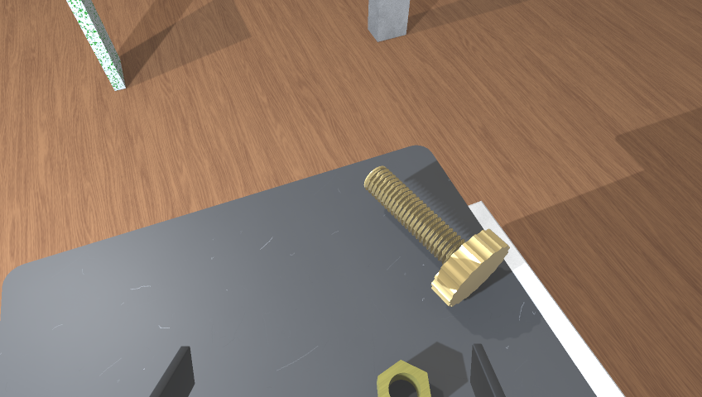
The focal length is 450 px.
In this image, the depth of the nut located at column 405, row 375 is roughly 0.24 m.
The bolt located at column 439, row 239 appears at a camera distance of 0.26 m.
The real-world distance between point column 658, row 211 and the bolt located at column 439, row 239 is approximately 1.32 m.
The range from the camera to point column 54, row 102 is 1.56 m.
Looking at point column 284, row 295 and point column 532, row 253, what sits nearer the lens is point column 284, row 295.
